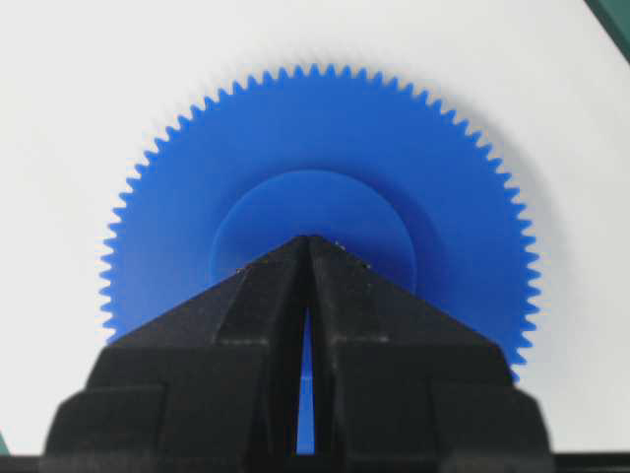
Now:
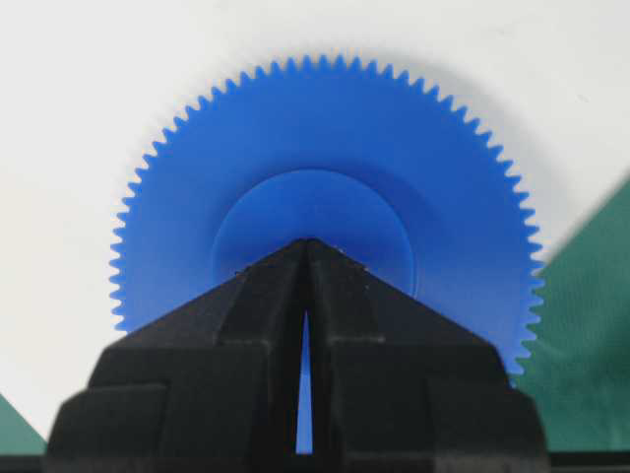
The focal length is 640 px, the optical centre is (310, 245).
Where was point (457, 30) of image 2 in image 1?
out of view
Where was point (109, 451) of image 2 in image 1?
on the gripper
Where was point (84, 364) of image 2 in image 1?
out of view
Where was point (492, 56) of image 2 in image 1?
out of view
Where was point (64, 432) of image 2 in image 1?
on the gripper
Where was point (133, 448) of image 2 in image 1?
on the gripper
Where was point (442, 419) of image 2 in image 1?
on the gripper
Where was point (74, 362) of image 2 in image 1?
out of view
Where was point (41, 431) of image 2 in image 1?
out of view
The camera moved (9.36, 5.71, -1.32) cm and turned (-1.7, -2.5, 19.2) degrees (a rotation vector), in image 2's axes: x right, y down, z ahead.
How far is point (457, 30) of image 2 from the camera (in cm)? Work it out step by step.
Same point in image 1: out of view, so can't triangulate
Depth ≈ 18.4 cm
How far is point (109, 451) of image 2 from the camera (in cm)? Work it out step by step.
Same point in image 1: it moves with the camera, so can't triangulate
Depth ≈ 6.5 cm
